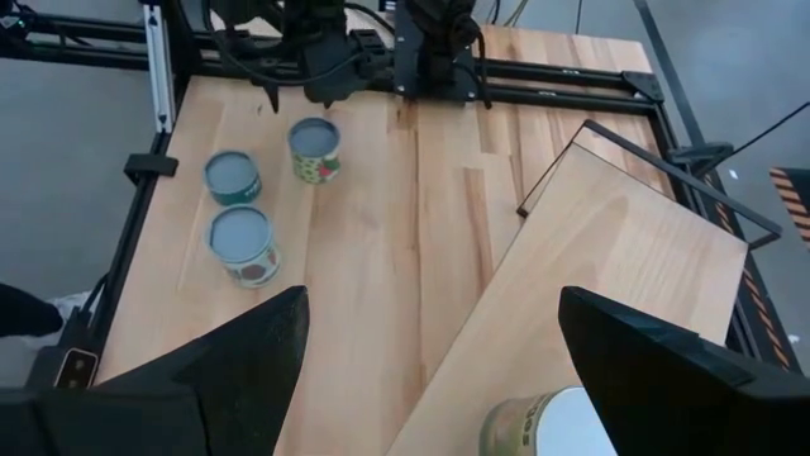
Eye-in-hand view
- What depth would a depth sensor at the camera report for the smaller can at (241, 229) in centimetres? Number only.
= 42.0
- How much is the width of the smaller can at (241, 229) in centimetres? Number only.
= 5.8
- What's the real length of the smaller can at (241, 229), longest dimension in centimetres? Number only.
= 9.1
